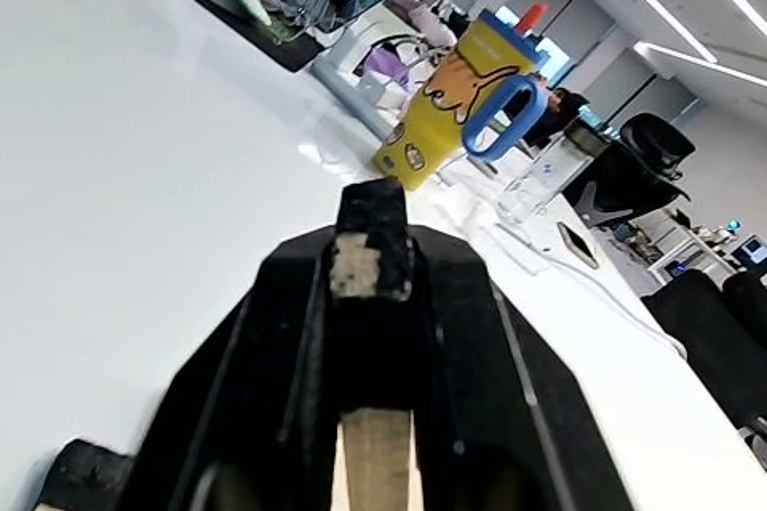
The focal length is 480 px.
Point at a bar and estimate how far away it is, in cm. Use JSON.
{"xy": [376, 491], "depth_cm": 8.4}
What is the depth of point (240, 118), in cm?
42.1
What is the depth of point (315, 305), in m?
0.065
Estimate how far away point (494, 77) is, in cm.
49.5
